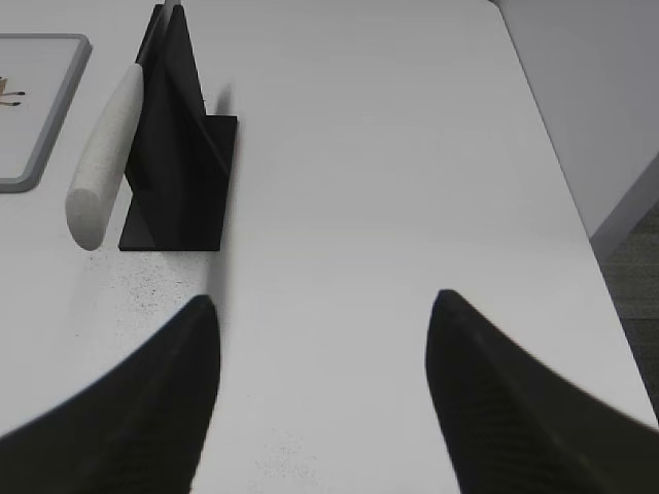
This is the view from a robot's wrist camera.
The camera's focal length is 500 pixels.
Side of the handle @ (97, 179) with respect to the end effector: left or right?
left

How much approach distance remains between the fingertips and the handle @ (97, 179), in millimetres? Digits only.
142

